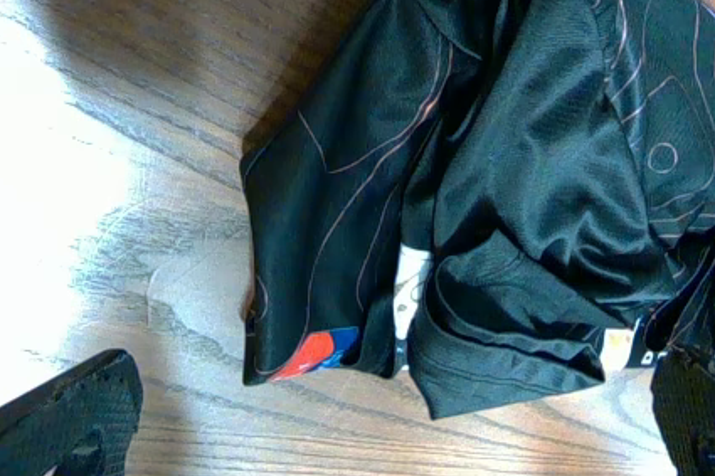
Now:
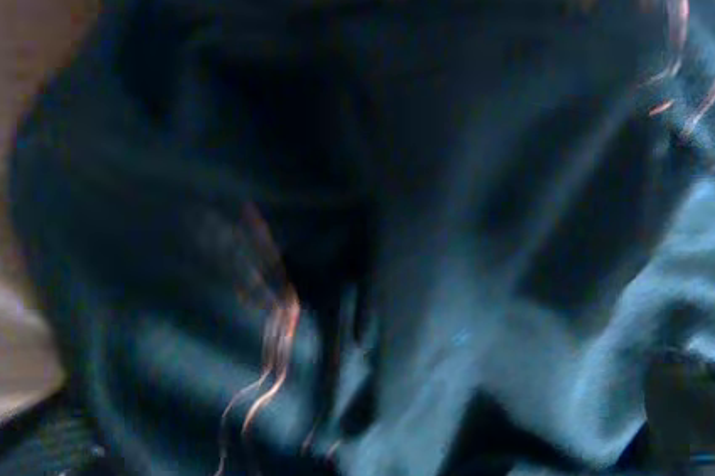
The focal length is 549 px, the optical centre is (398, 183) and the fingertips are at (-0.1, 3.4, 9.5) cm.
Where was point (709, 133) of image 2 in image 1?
[620, 104]
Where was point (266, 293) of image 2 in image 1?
[433, 85]
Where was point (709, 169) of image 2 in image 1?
[617, 119]
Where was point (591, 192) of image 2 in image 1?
[568, 102]
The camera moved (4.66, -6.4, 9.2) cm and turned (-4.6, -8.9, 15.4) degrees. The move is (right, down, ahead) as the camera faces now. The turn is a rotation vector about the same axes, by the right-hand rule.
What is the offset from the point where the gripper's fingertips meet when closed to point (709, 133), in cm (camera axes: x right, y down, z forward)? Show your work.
In image 1: (620, 104)
Lens distortion: small
Without the rotation = (620, 104) rotated by (4.6, 8.9, -15.4) degrees = (692, -23)
Disparity in y = -23 − 133 = -156 px
Pixels from centre = -23 − 183 = -206 px
Depth = (focal length × move down − pixels from centre × move ahead) / disparity = (549 × (-6.4) − (-206) × 9.2) / (-156) = (-3513.6 − (-1895.2)) / (-156) = -1618.4 / (-156) = 10.4 cm
Right of the camera = (x − centre x) × depth / focal length = (709 − 398) × 10.4 / 549 = 5.9 cm
Down from the camera = (y − centre y) × depth / focal length = (133 − 183) × 10.4 / 549 = -0.9 cm
From the fingertips = (right, down, depth) − fingertips = (5.9, -0.9, 10.4) − (-0.1, 3.4, 9.5) = (6.0, -4.3, 0.9) cm
Would the fingertips close on that exact spot? no
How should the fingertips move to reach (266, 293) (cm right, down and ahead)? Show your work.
In image 1: (433, 85)
Lens distortion: small
Without the rotation = (433, 85) rotated by (4.6, 8.9, -15.4) degrees = (486, 19)
Disparity in y = 19 − 293 = -274 px
Pixels from centre = 19 − 183 = -164 px
Depth = (focal length × move down − pixels from centre × move ahead) / disparity = (549 × (-6.4) − (-164) × 9.2) / (-274) = (-3513.6 − (-1508.8)) / (-274) = -2004.8 / (-274) = 7.3 cm
Right of the camera = (x − centre x) × depth / focal length = (266 − 398) × 7.3 / 549 = -1.8 cm
Down from the camera = (y − centre y) × depth / focal length = (293 − 183) × 7.3 / 549 = 1.5 cm
From the fingertips = (right, down, depth) − fingertips = (-1.8, 1.5, 7.3) − (-0.1, 3.4, 9.5) = (-1.7, -1.9, -2.2) cm
Would the fingertips close on that exact spot? no
